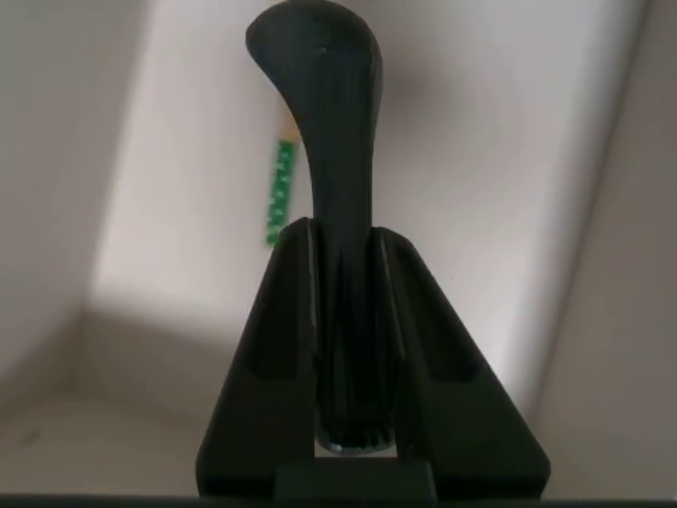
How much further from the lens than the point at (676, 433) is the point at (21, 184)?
It's 4 cm deeper.
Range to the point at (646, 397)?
Depth: 21 cm.
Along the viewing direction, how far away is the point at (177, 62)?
Maybe 31 cm.
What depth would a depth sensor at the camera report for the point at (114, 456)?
Roughly 27 cm from the viewpoint.
